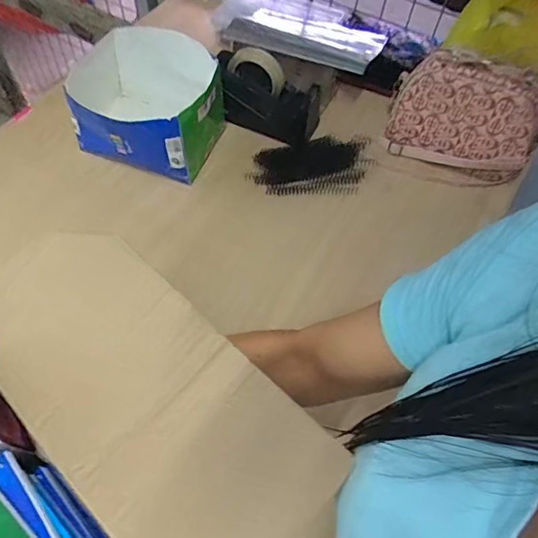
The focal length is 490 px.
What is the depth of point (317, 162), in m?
0.829
